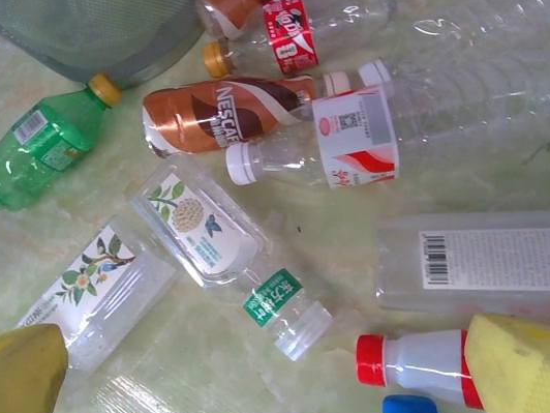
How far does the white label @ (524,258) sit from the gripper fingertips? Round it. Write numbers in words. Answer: nineteen centimetres
